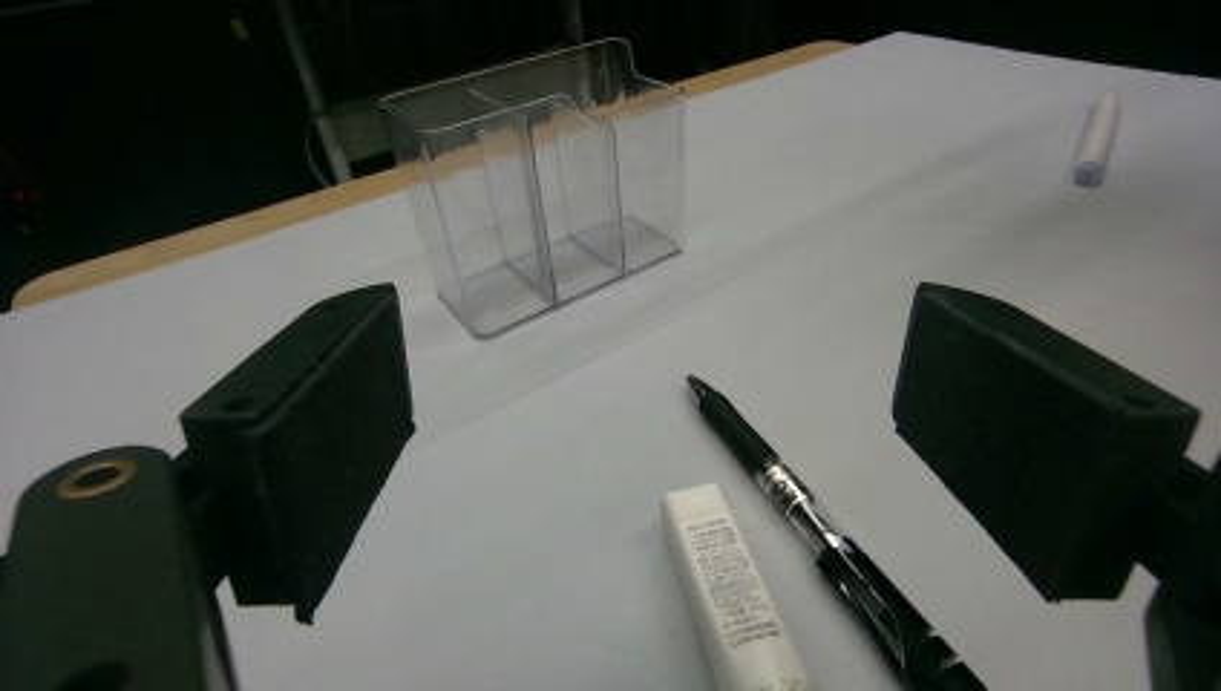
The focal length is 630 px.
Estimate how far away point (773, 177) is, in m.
0.413
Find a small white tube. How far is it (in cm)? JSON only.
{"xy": [747, 643], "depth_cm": 15.5}
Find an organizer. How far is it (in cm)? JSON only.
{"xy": [545, 136], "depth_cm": 26.3}
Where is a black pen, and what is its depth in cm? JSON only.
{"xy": [925, 663], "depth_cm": 15.9}
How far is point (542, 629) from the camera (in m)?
0.185
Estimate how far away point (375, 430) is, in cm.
8.8
